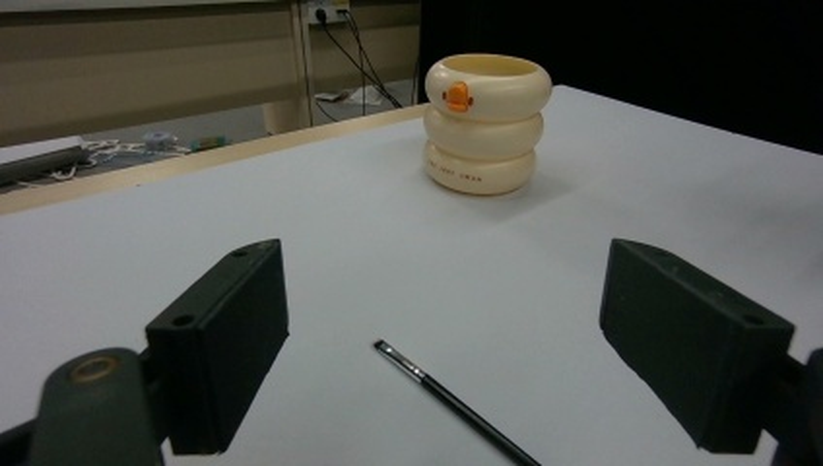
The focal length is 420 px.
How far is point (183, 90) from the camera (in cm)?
146.2
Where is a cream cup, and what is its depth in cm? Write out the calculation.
Pixel: (484, 86)
Endpoints: (426, 88), (550, 88)
Span in pixels = 550 - 426 = 124 px
Actual span ~ 9.7 cm
Depth = focal length * actual span / span in pixels = 420 * 9.7 / 124 = 32.9 cm
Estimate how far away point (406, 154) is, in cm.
43.7
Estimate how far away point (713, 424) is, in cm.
6.5
